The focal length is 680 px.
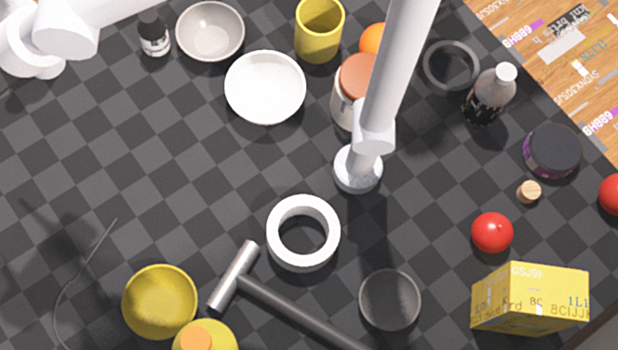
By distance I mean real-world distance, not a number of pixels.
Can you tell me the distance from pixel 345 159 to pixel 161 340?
379mm

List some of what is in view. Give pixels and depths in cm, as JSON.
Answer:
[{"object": "bottle", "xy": [154, 35], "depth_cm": 104.8}, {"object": "bowl", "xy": [389, 299], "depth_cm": 100.5}]

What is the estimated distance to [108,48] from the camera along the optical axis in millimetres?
1119

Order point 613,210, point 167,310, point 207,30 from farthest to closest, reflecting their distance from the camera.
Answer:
1. point 207,30
2. point 613,210
3. point 167,310

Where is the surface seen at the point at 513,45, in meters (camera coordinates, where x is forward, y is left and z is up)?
(1.886, -0.554, 0.353)

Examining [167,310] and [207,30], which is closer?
[167,310]

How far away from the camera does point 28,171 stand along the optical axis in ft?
3.408

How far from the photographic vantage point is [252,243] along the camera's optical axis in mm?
997

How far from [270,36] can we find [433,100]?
29.0cm

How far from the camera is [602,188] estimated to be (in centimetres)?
105.4

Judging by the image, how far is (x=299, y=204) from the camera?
1000 mm

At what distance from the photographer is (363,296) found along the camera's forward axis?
994mm

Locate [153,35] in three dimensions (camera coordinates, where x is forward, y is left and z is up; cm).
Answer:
(104.7, 23.9, 21.5)

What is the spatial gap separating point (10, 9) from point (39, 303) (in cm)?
41.5

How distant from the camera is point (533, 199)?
1.057 m

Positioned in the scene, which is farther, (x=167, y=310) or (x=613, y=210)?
(x=613, y=210)

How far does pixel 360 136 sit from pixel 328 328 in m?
0.281

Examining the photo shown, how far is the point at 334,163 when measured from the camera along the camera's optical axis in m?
1.043
